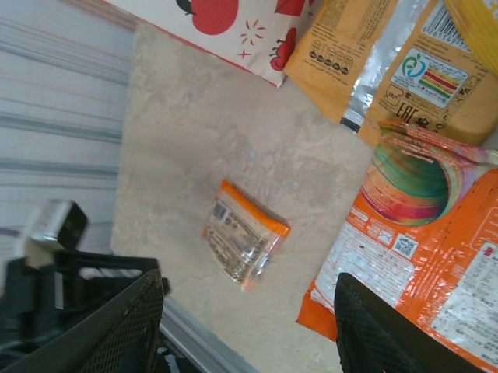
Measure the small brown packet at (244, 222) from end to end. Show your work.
Physical span ≈ 7.4 cm
Endpoints: (218, 260), (259, 202)
Span in pixels = √((259 − 218)² + (260 − 202)²) = 71 px
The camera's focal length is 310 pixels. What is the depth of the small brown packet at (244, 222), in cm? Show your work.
Depth = focal length × physical span / span in pixels = 310 × 7.4 / 71 = 32.3 cm
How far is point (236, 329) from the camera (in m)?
0.33
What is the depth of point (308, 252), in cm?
26.8
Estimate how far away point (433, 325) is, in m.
0.18
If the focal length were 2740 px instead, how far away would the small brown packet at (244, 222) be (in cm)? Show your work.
Depth = focal length × physical span / span in pixels = 2740 × 7.4 / 71 = 285.6 cm
